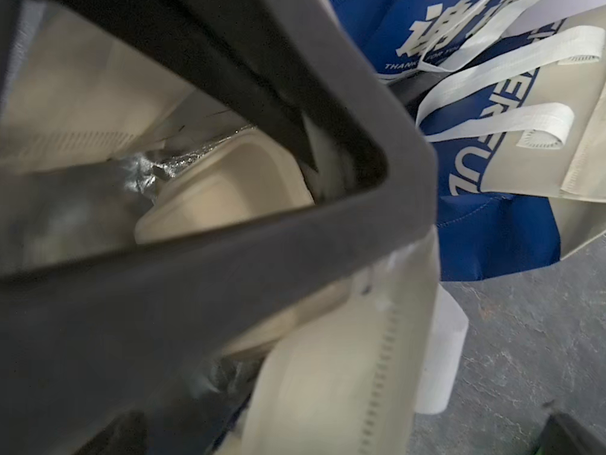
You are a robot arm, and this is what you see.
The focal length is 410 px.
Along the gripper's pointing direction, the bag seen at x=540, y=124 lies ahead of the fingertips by 19.4 centimeters.
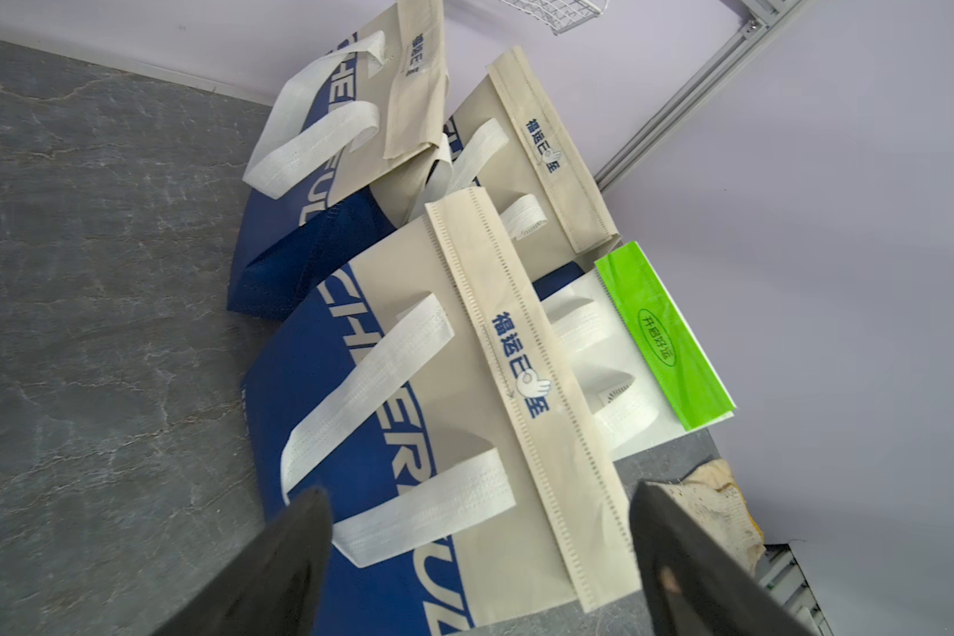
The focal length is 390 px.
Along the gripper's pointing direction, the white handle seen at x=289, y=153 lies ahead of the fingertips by 22.1 centimeters.
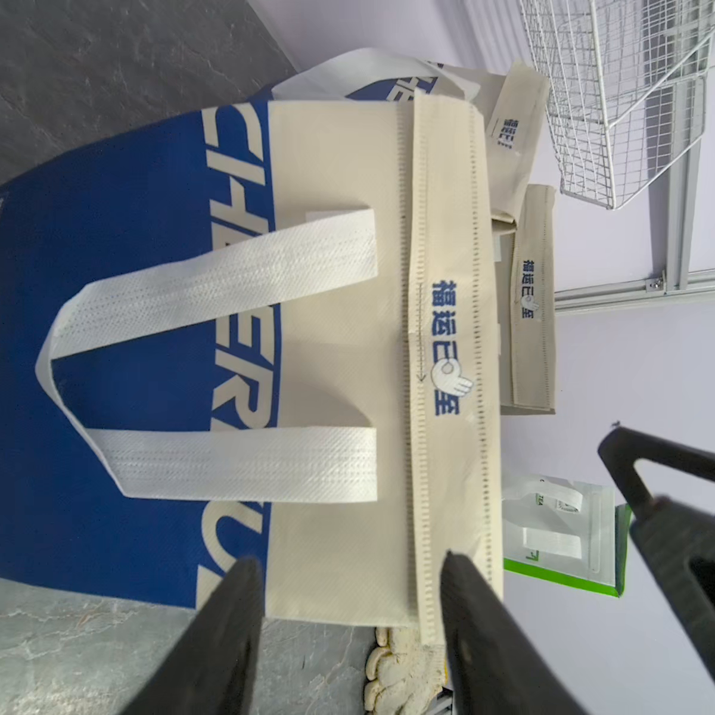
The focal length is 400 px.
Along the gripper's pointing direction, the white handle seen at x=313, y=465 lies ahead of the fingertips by 4.6 centimeters.
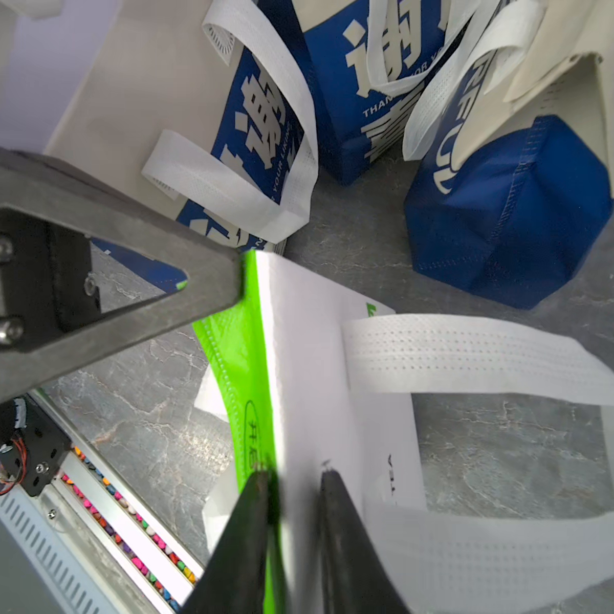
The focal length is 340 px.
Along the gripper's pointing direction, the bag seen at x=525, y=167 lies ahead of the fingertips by 16.3 centimeters.
